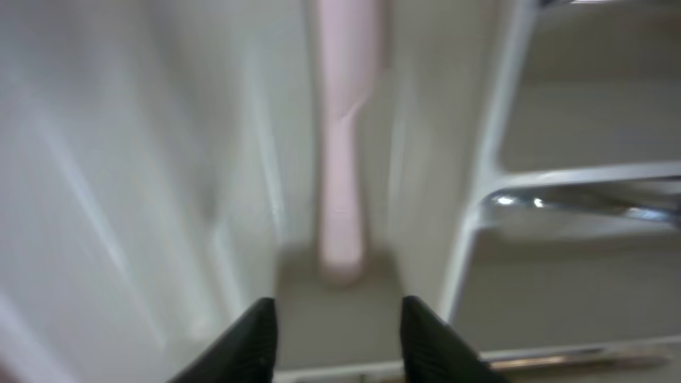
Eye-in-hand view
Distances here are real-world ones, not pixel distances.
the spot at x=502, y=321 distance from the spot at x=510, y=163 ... 0.102 metres.
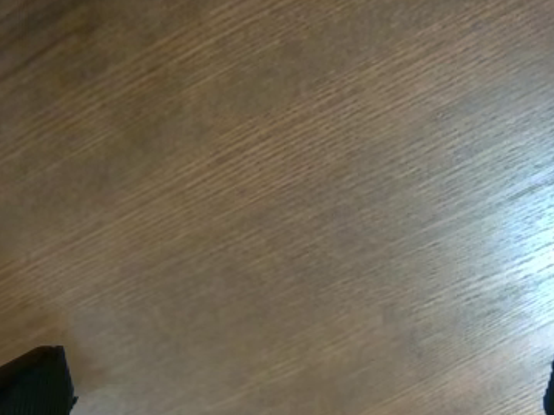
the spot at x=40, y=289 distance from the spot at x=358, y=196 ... 0.157 metres.
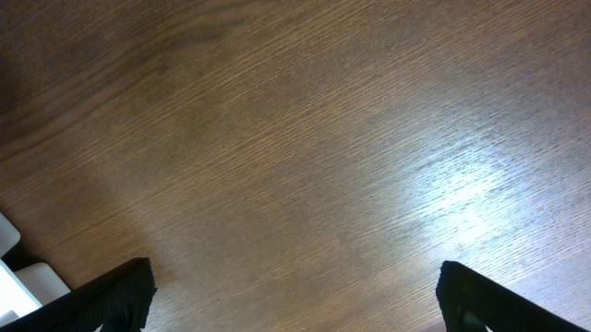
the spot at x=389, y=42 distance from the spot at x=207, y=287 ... 0.238 metres.
